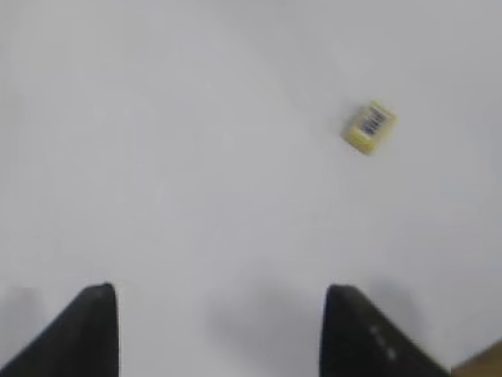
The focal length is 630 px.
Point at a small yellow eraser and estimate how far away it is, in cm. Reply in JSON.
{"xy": [372, 124], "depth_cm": 41.8}
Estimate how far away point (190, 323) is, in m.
0.357
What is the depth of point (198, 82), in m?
0.428
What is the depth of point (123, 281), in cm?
36.3
